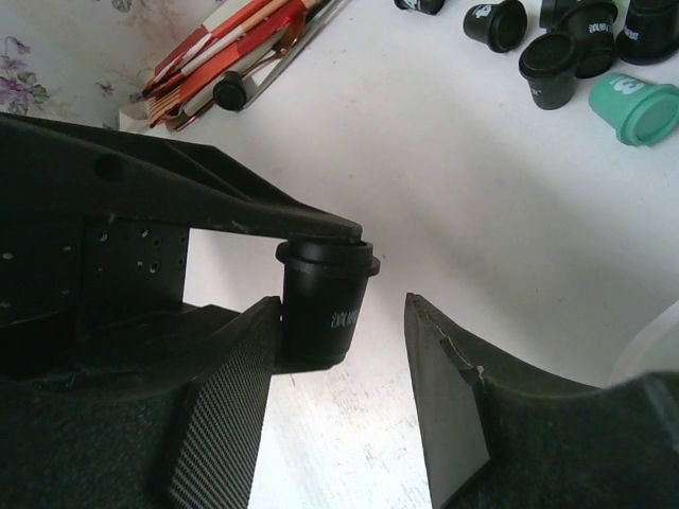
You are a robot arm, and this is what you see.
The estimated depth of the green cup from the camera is 23 centimeters.
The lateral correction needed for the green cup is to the right.
